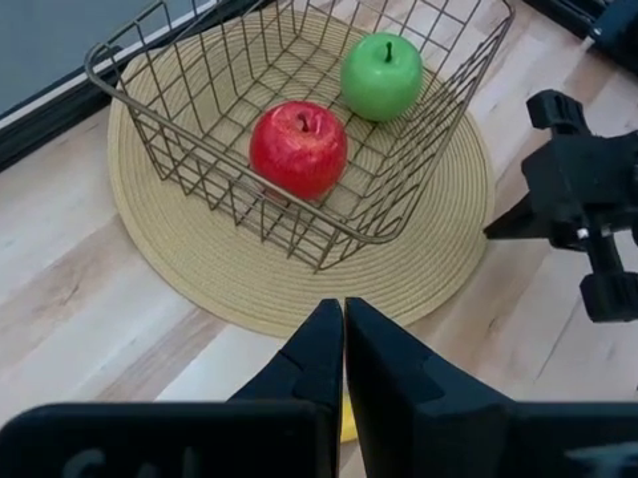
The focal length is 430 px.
How wide is the green apple at (382, 65), for grasping purposes?
7.5 centimeters
So which is further, the green apple at (382, 65) or the red apple at (299, 144)?
The green apple
What's the distance to the basket from the camera position?
43.7 centimeters
